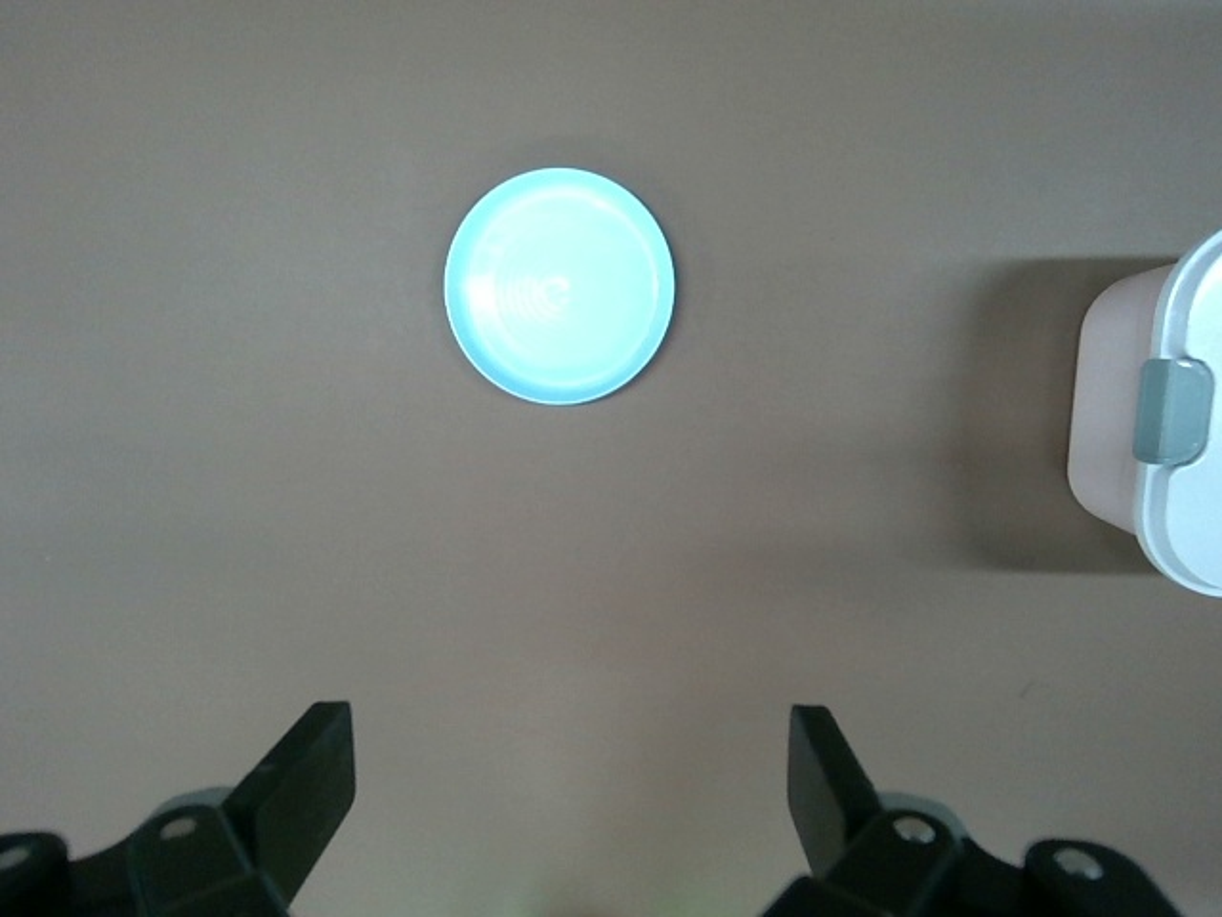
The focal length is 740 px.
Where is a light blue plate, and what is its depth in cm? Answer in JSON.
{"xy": [558, 266], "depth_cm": 59.8}
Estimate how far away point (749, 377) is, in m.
0.611
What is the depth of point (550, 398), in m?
0.609
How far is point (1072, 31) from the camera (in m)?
0.561
